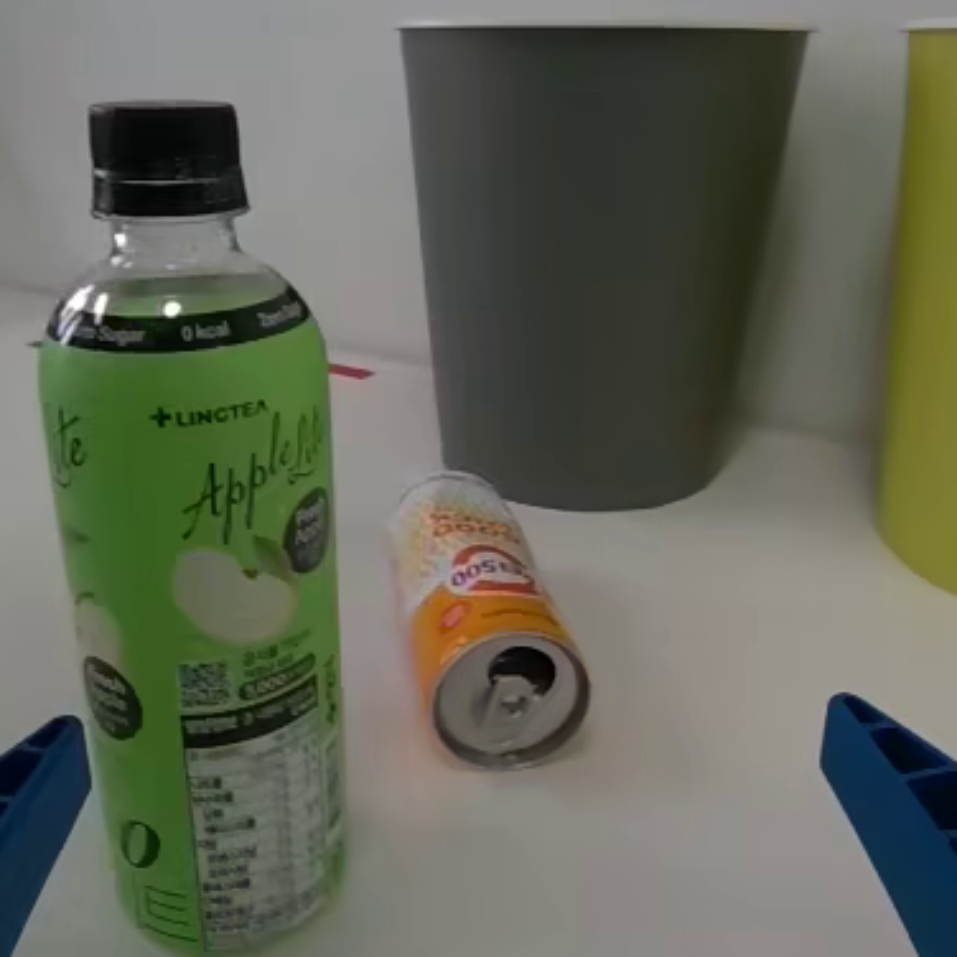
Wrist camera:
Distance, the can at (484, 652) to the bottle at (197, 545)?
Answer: 124 mm
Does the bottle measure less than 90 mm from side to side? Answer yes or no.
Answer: Yes
